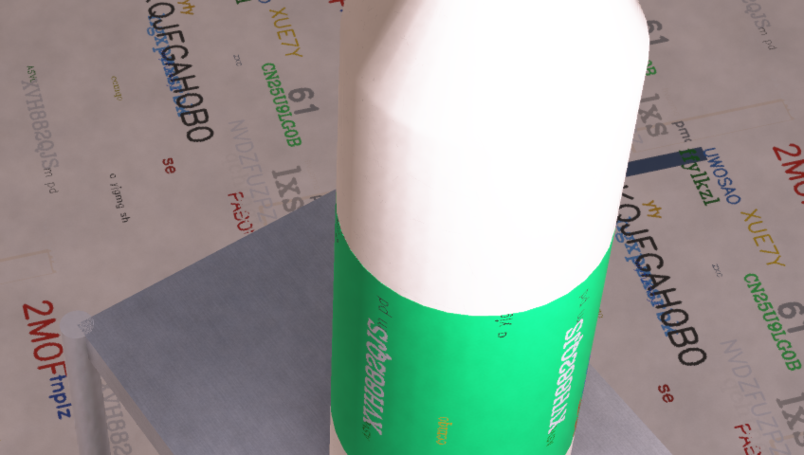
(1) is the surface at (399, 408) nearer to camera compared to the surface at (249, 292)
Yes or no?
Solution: yes
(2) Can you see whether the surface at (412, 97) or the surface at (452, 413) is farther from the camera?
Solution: surface at (452, 413)
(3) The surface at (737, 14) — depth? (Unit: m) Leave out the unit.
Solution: 1.687
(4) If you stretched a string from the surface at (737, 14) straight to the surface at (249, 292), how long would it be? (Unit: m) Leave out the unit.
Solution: 0.943
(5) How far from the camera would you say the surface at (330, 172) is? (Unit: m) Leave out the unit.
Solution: 1.569
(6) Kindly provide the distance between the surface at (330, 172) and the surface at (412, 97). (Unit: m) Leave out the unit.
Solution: 1.000
